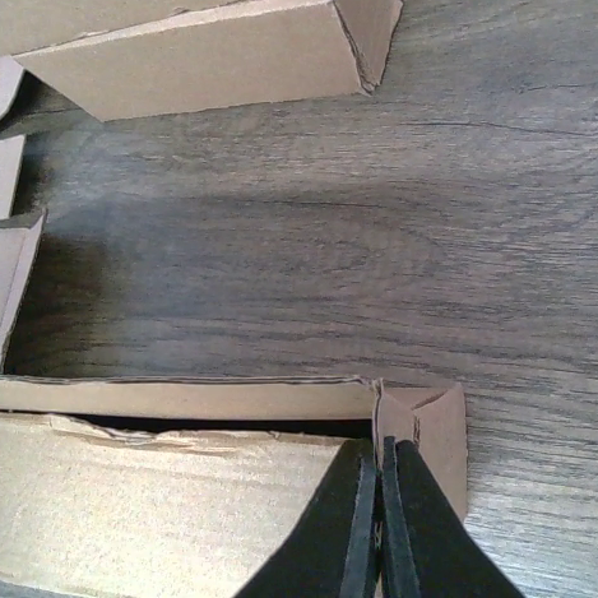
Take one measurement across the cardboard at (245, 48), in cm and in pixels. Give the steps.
Physical size ≈ 19.3 cm
Opposite edges: (32, 72), (390, 33)
Size in the image = √((390 - 32)² + (72 - 33)²) = 360 px
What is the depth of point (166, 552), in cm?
12.6
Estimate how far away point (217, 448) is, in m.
0.13
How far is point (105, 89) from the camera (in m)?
0.28
